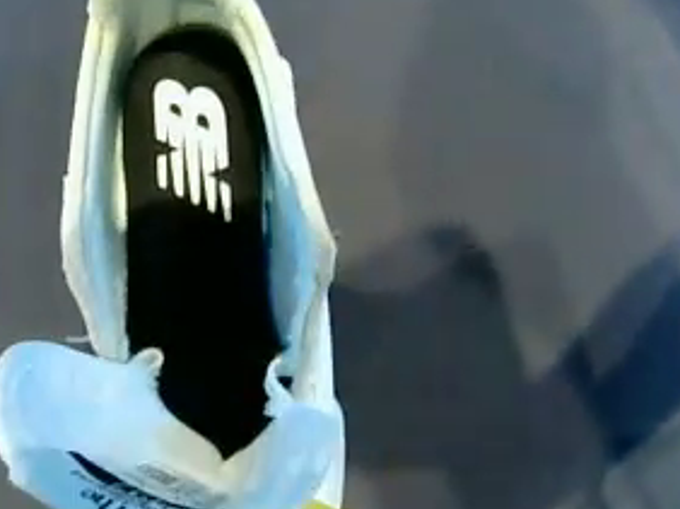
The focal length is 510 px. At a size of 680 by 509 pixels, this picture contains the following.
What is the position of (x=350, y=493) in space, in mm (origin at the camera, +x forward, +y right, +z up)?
(239, 10, -119)

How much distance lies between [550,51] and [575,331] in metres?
0.16

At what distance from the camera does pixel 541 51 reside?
0.28 m

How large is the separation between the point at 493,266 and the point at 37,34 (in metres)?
0.28

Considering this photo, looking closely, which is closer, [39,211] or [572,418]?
[39,211]

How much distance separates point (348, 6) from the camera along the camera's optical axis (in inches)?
10.21

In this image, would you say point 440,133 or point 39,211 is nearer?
point 39,211

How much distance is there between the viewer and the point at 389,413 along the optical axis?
245 mm

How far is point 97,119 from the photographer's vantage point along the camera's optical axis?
0.506ft

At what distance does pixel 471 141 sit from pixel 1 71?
25.7cm

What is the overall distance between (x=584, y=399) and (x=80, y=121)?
288mm

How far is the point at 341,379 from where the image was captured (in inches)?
9.53

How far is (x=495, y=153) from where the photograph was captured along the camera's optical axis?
26.7 centimetres

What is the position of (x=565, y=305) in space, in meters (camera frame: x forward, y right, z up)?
(0.268, 0.129, -0.025)

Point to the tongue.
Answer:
[136, 445]

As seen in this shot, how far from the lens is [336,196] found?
248 millimetres

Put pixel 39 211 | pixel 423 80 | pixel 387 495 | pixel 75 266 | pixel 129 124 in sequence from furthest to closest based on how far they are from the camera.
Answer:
pixel 423 80 > pixel 387 495 > pixel 39 211 > pixel 129 124 > pixel 75 266

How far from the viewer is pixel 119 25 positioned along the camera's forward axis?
150mm
